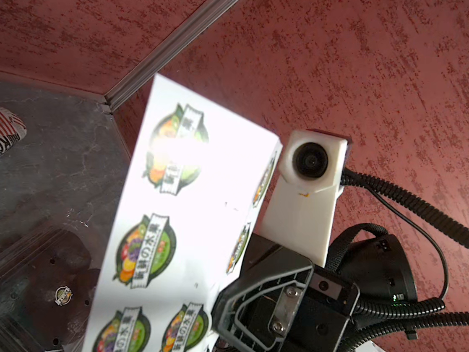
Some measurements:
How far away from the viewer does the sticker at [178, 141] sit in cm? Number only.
8.7
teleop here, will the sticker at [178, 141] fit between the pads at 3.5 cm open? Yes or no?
yes
